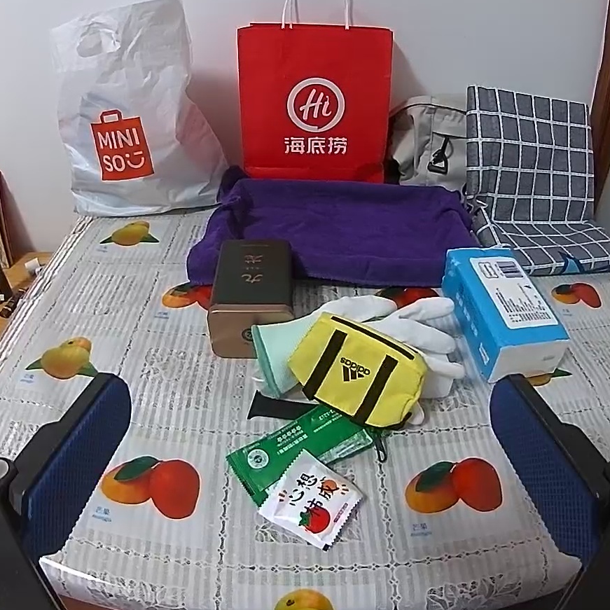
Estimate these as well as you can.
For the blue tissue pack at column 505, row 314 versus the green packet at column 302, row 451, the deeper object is the blue tissue pack.
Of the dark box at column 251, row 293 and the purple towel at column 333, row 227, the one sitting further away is the purple towel.
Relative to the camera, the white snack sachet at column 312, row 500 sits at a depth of 29cm.
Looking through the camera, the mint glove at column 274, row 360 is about 37cm away.
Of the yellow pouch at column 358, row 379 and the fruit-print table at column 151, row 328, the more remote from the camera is the fruit-print table.
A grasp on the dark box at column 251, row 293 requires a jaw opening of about 8cm.
